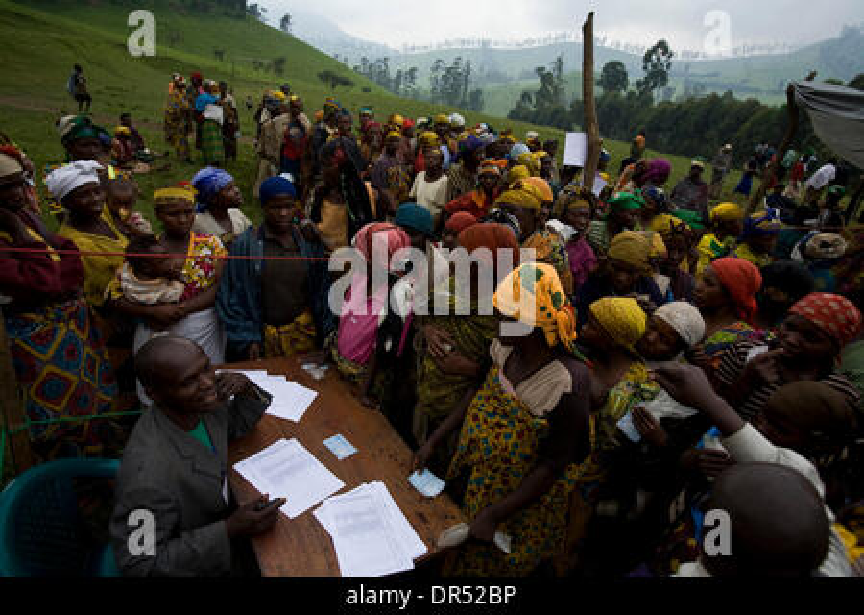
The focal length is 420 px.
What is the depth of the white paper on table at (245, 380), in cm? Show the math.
Endpoints: (216, 375), (269, 376)
Actual span ≈ 33.8 cm
Span in the image = sqrt((269 - 216)^2 + (376 - 375)^2) = 53 px
Distance from the camera = focal length * actual span / span in the image = 420 * 33.8 / 53 = 267.8 cm
